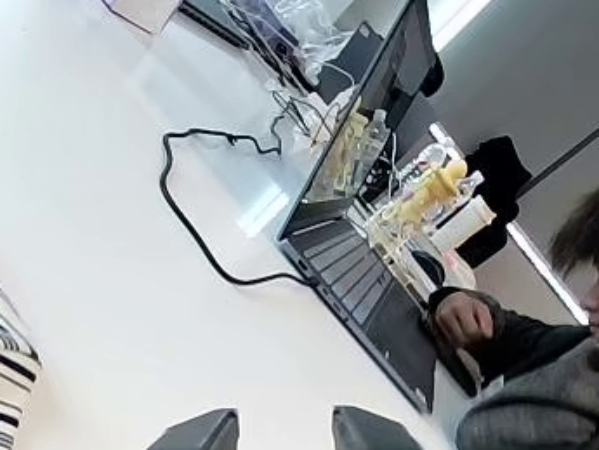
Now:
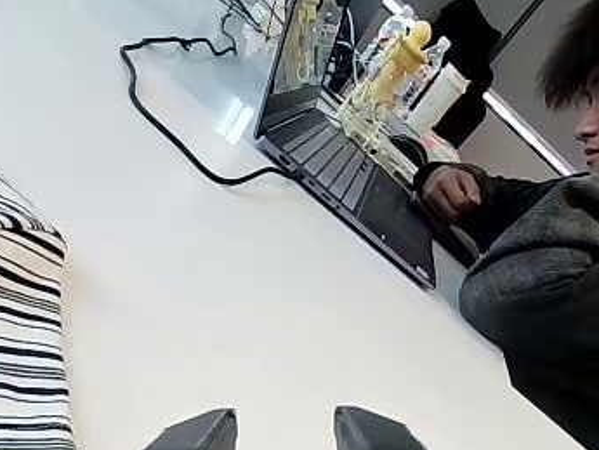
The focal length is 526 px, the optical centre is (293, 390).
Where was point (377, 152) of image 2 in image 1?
[396, 263]
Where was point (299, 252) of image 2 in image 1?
[297, 363]
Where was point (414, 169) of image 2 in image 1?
[430, 286]
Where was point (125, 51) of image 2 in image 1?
[168, 138]
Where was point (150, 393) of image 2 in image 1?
out of view
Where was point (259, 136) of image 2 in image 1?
[282, 238]
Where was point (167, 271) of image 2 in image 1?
[149, 374]
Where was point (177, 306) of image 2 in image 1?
[150, 415]
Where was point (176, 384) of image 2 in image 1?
out of view
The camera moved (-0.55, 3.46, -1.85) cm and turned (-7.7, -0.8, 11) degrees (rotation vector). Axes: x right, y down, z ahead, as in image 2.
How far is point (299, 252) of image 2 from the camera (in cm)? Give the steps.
Same point in image 1: (297, 363)
Lens distortion: small
Corrected for the turn = (297, 363) rotated by (7.7, 0.8, -11) degrees = (292, 291)
Parallax in y = 291 - 252 = 39 px
Pixels from centre = 291 - 390 = -99 px
Depth = (focal length · move down - pixels from centre · move ahead) / parallax = (526 · 3.46 - (-99) · (-1.85)) / 39 = (1819.96 - 183.15) / 39 = 1636.81 / 39 = 42.0 cm
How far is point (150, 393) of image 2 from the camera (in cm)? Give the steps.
Same point in image 1: out of view, so can't triangulate
Depth by eye ≈ 22.4 cm
